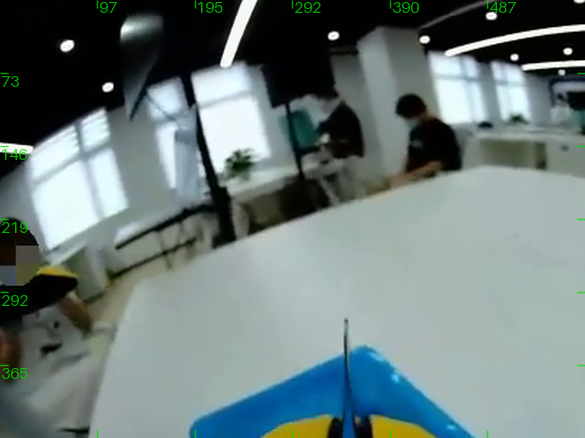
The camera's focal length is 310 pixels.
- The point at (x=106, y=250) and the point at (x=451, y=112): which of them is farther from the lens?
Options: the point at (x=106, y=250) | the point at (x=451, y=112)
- the point at (x=451, y=112)
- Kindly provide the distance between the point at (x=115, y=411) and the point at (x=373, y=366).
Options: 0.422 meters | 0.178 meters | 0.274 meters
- 0.274 meters
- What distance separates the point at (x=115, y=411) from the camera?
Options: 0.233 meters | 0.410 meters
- 0.233 meters
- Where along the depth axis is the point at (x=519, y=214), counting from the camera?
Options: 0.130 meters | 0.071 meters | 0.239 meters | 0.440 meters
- 0.440 meters
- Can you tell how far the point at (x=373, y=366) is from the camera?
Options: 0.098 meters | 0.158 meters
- 0.158 meters
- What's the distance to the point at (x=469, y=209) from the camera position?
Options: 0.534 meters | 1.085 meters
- 0.534 meters
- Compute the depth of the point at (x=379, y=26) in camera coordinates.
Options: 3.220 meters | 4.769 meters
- 3.220 meters
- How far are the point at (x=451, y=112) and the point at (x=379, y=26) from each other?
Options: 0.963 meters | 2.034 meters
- 2.034 meters
